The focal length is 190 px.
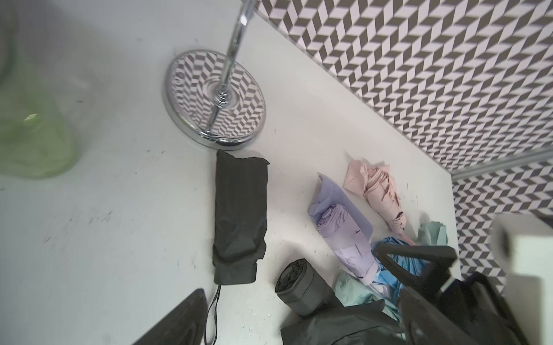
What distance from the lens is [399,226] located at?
0.457 m

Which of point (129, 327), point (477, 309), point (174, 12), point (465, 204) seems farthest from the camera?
point (465, 204)

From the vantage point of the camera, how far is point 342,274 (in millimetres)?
368

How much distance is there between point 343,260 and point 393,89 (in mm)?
446

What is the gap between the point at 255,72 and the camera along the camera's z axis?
1.254 ft

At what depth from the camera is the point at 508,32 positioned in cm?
37.8

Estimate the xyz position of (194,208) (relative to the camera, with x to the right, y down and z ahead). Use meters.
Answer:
(-0.138, 0.032, 0.272)

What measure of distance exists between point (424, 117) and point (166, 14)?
0.664 meters

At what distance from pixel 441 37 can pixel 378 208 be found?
36.2 centimetres

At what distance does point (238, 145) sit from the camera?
1.038 feet

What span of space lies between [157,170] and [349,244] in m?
0.321

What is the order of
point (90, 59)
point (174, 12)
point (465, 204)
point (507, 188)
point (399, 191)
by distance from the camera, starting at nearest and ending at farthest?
point (90, 59) < point (174, 12) < point (399, 191) < point (507, 188) < point (465, 204)

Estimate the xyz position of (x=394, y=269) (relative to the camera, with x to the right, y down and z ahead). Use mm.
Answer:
(114, 88, 218)

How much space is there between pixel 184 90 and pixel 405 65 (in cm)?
48.5

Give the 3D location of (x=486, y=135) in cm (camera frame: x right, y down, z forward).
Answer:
(61.3, -15.1, 61.1)

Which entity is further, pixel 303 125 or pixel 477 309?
pixel 303 125

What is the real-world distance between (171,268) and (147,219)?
64mm

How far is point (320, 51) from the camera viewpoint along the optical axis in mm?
464

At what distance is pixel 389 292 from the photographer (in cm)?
42.5

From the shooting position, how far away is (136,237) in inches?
9.14

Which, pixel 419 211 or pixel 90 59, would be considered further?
pixel 419 211

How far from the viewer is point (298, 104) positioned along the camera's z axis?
1.395ft

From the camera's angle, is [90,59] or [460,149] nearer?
[90,59]
